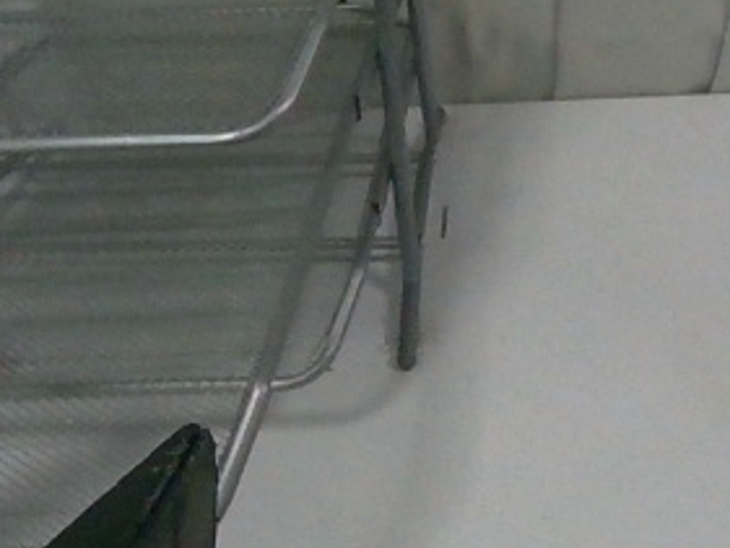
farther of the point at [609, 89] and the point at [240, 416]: point at [609, 89]
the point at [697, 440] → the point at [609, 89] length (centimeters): 34.7
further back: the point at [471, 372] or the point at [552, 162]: point at [552, 162]
